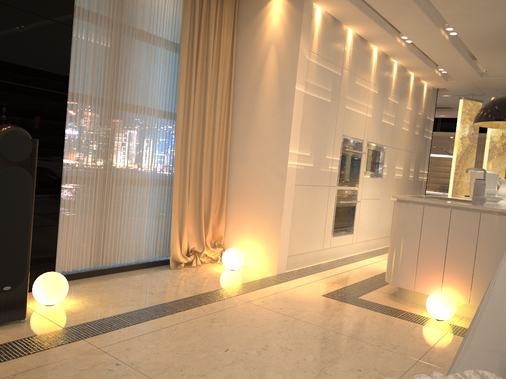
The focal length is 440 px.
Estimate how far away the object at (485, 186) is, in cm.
378.5
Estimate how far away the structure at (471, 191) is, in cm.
392.5
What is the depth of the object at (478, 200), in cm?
361.9
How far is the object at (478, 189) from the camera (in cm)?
370.1
